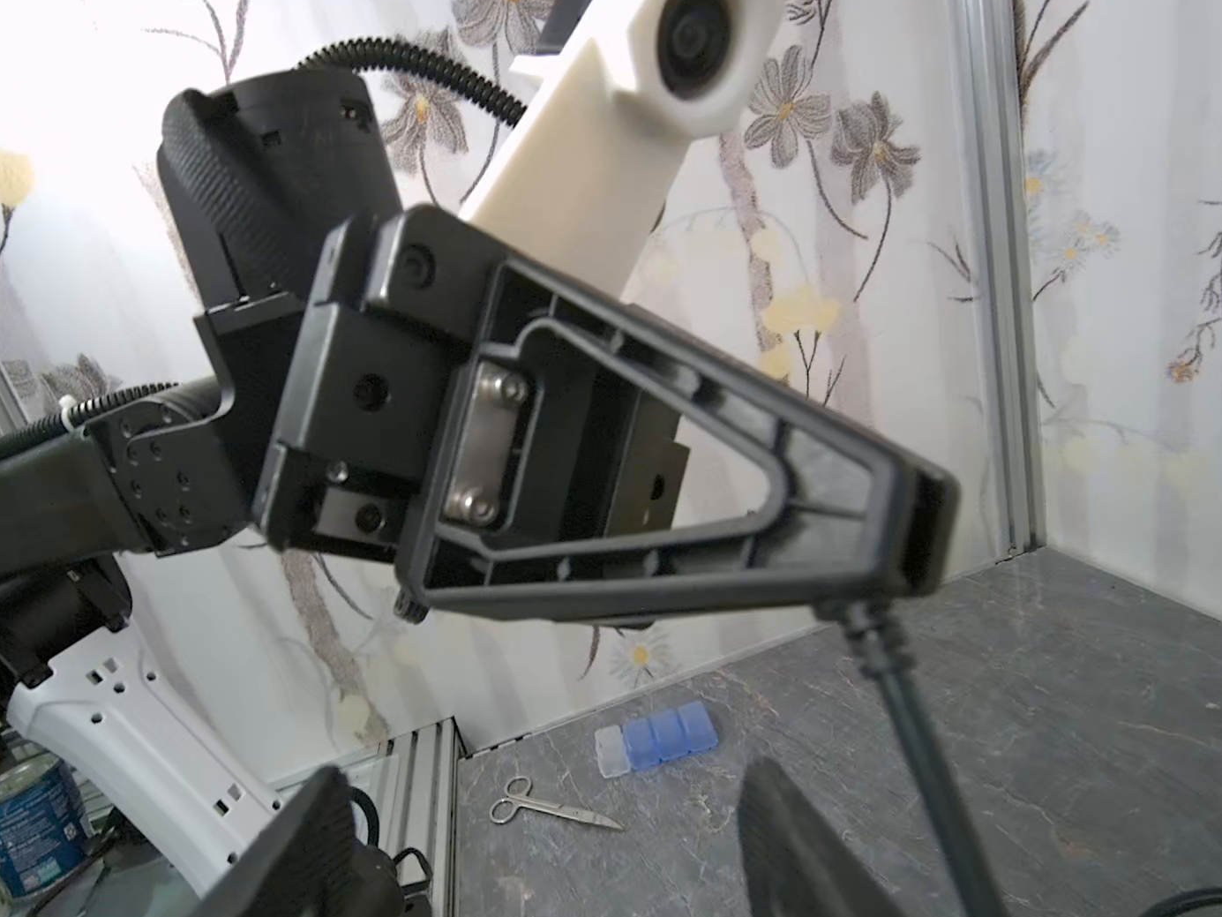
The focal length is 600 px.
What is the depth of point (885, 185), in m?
0.631
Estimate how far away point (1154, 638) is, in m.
0.530
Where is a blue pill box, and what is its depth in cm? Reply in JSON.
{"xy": [661, 736], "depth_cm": 57.6}
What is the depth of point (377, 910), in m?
0.376
